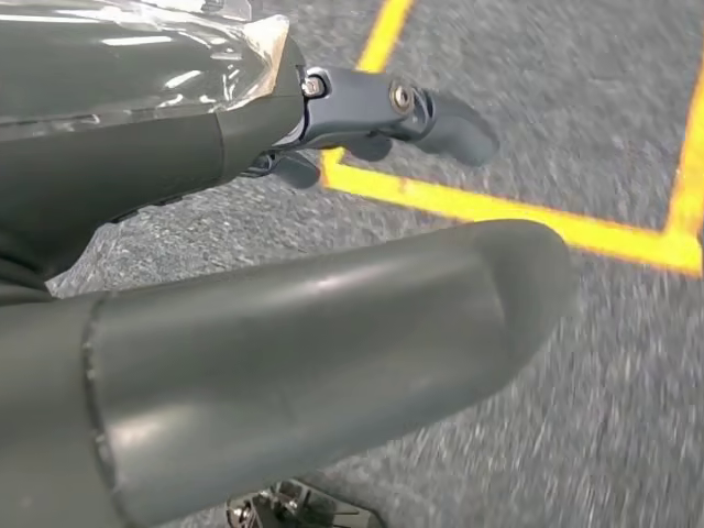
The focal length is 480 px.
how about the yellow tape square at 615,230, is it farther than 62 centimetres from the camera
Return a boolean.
false
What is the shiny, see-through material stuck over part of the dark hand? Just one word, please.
Tape
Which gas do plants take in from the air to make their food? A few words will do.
Carbon dioxide
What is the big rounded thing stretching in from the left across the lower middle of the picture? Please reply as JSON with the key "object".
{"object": "robot finger"}
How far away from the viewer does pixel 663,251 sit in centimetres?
approx. 35.6 centimetres
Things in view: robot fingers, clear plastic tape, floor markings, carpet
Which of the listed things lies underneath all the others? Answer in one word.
Carpet
